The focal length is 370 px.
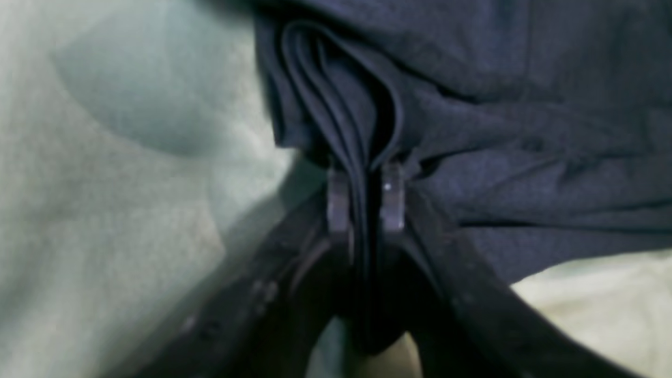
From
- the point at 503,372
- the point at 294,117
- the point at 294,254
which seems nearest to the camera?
the point at 503,372

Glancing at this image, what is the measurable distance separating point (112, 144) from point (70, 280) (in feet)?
0.121

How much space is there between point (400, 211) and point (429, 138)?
0.166 ft

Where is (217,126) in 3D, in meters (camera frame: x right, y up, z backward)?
(-0.034, 0.018, -0.114)

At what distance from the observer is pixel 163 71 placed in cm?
11.2

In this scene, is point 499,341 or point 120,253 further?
point 120,253

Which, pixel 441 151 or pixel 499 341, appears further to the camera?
pixel 441 151

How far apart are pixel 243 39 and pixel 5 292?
0.090 metres

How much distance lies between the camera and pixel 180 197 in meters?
0.109

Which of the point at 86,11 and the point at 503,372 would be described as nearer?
the point at 503,372

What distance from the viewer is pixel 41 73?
10.4 centimetres

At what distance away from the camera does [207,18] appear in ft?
0.382

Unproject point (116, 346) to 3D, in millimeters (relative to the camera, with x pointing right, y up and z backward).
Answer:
(-57, -41, -99)

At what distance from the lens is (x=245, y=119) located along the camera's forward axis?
11.5 cm

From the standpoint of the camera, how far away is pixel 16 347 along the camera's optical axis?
94 mm

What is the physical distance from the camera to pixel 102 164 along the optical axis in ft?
0.344

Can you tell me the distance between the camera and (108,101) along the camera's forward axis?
4.22 inches

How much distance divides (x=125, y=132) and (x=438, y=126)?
0.316ft

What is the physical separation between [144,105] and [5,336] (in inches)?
2.61

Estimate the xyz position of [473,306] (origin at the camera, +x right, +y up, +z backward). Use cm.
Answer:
(2.4, -2.0, -6.1)

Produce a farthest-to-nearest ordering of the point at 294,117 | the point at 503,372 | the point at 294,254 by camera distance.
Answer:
the point at 294,117, the point at 294,254, the point at 503,372

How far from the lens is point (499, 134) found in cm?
13.6

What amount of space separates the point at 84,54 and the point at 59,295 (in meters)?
0.064
